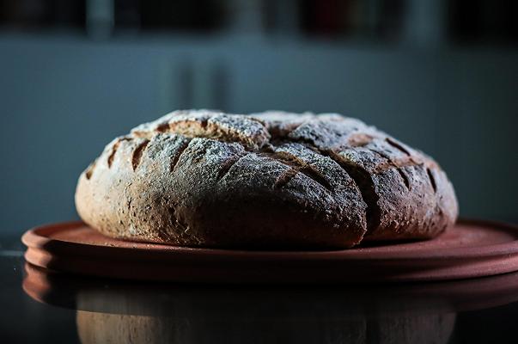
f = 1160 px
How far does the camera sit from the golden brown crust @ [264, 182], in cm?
About 65.3 cm.
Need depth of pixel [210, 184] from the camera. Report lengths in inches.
25.9 in.
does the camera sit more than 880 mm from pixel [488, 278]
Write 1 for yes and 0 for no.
0
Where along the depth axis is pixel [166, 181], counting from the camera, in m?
That's 0.677 m.
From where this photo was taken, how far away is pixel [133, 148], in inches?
About 28.2 in from the camera.
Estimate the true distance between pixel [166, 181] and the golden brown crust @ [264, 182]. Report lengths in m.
roughly 0.062 m
